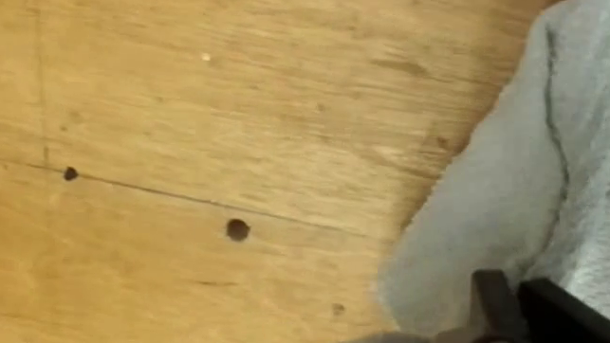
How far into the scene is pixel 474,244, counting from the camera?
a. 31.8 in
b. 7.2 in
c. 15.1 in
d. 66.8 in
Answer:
b.
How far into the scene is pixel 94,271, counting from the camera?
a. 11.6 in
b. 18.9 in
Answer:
a.
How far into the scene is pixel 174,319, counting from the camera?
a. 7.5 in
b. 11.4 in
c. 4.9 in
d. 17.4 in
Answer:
b.
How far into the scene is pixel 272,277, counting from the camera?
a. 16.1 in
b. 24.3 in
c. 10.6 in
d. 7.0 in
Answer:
c.
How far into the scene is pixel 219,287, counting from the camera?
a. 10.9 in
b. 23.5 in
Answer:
a.
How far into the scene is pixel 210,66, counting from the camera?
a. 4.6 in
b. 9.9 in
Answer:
b.
